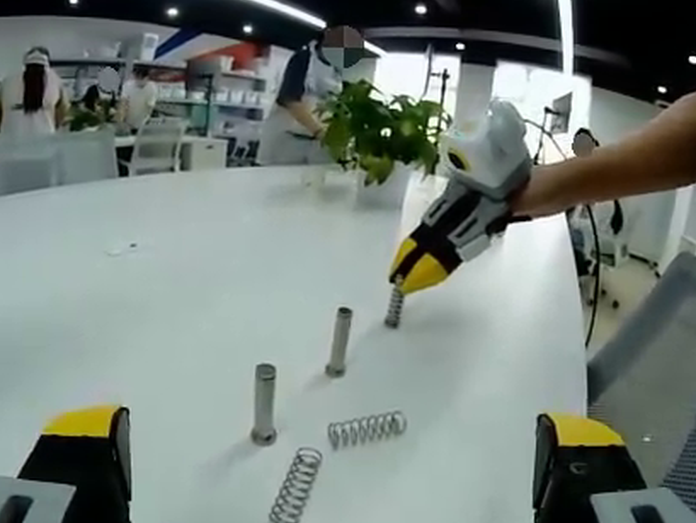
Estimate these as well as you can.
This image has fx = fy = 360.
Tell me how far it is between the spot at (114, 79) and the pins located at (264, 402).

Around 4.91 m

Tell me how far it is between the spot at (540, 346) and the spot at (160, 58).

Around 5.49 m

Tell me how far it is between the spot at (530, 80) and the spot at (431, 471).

Around 5.52 m

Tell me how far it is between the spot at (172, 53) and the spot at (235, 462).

Around 5.52 m

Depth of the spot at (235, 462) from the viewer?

Around 0.18 m

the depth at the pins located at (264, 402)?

Around 0.19 m

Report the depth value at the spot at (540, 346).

Around 0.35 m

